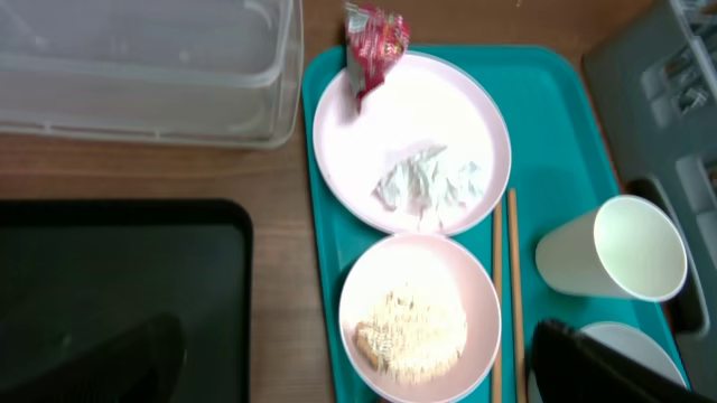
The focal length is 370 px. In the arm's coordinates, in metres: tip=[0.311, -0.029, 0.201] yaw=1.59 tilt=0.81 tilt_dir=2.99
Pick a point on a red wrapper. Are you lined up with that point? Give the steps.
Red wrapper: pixel (376, 28)
Going straight down, the gripper lands at: (311, 330)
Gap right in the picture ≈ 0.045 m
Gap up in the picture ≈ 0.272 m
Picture right, in the arm's axes = (cos(yaw), sin(yaw)) = (cos(1.59), sin(1.59)) = (-0.019, 1.000)
Picture up, in the arm's axes = (-sin(yaw), cos(yaw)) = (-1.000, -0.019)
Move = gap right × picture right + gap up × picture up = 0.045 × (-0.019, 1.000) + 0.272 × (-1.000, -0.019) = (-0.273, 0.040) m
Target = tip + move = (0.311, -0.029) + (-0.273, 0.040) = (0.038, 0.011) m
Length of the move = √((-0.273)² + 0.040²) = 0.276 m
Lined up (within 0.02 m)? 0.276 ≥ 0.02, so no
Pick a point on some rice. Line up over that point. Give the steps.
Rice: pixel (411, 334)
Going straight down, the gripper lands at: (311, 330)
Gap right in the picture ≈ 0.076 m
Gap up in the picture ≈ -0.002 m
Picture right, in the arm's axes = (cos(yaw), sin(yaw)) = (cos(1.59), sin(1.59)) = (-0.019, 1.000)
Picture up, in the arm's axes = (-sin(yaw), cos(yaw)) = (-1.000, -0.019)
Move = gap right × picture right + gap up × picture up = 0.076 × (-0.019, 1.000) + (-0.002) × (-1.000, -0.019) = (0.001, 0.076) m
Target = tip + move = (0.311, -0.029) + (0.001, 0.076) = (0.312, 0.047) m
Length of the move = √(0.001² + 0.076²) = 0.076 m
Lined up to begin with (within 0.02 m)? 0.076 ≥ 0.02, so no
